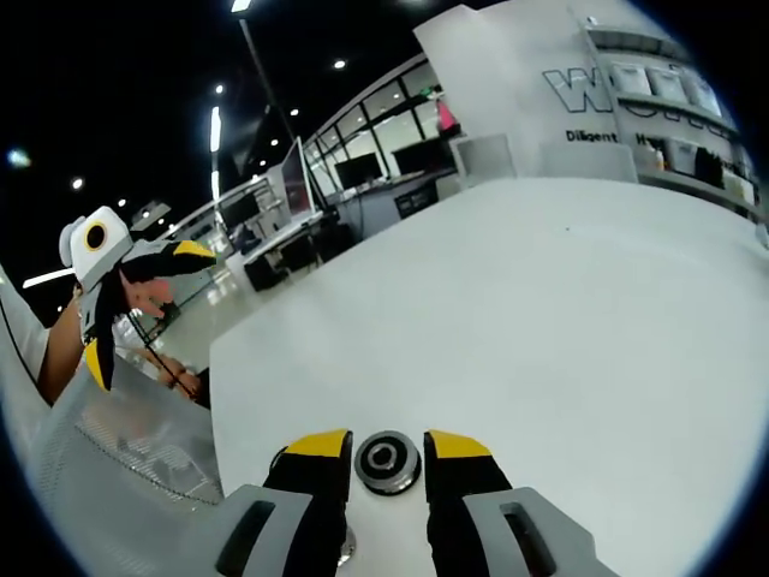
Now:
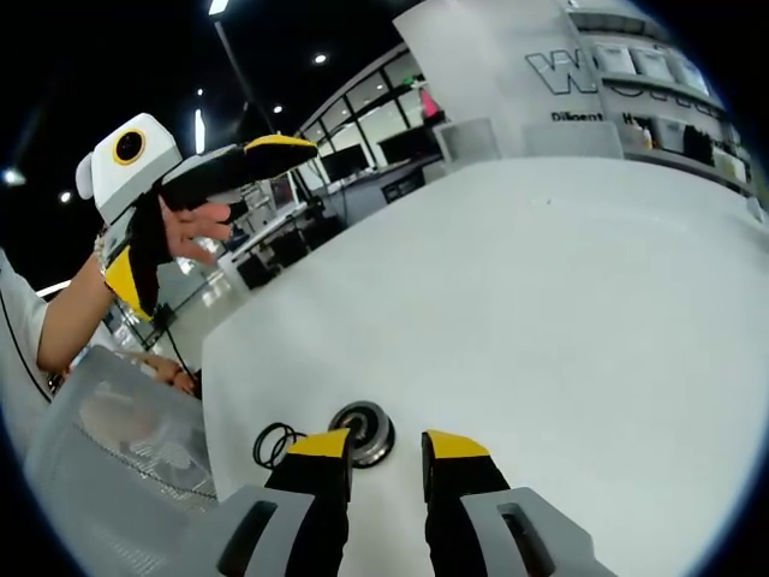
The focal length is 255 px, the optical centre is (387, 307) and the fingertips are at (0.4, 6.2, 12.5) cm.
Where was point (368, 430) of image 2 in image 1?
[397, 461]
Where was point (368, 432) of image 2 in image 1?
[397, 463]
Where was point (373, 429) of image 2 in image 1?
[402, 460]
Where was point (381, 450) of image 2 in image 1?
[408, 480]
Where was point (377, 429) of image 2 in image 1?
[406, 461]
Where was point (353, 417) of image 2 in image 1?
[382, 448]
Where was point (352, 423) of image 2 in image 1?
[381, 454]
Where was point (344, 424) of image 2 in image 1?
[372, 453]
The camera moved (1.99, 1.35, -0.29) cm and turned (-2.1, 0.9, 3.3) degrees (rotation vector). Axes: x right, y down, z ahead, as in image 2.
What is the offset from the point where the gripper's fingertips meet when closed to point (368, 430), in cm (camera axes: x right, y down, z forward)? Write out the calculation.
Same point in image 1: (397, 461)
Lens distortion: too large to triangulate
Depth ≈ 14.0 cm
Right of the camera ≈ -1.1 cm
Down from the camera ≈ 7.4 cm
Offset = (right, down, depth) − fingertips = (-1.1, 7.4, 14.0) − (0.4, 6.2, 12.5) = (-1.5, 1.2, 1.5) cm
Is that point where the fingertips would close? maybe
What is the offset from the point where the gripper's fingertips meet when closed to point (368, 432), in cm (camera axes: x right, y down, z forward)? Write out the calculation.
Same point in image 1: (397, 463)
Lens distortion: too large to triangulate
Depth ≈ 14.0 cm
Right of the camera ≈ -1.1 cm
Down from the camera ≈ 7.5 cm
Offset = (right, down, depth) − fingertips = (-1.1, 7.5, 14.0) − (0.4, 6.2, 12.5) = (-1.5, 1.3, 1.5) cm
Is that point where the fingertips would close? maybe
